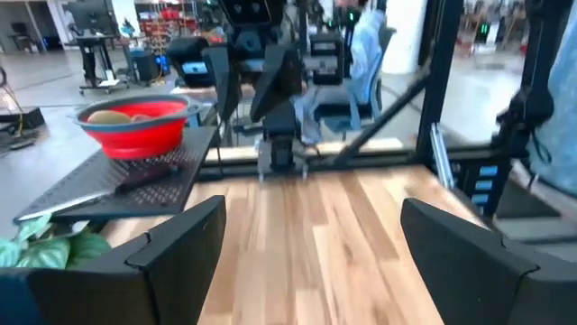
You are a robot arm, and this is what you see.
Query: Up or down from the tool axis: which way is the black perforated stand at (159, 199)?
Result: down
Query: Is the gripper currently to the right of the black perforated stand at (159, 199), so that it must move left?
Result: Yes.
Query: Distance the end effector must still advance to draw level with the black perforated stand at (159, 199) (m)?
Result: 0.27
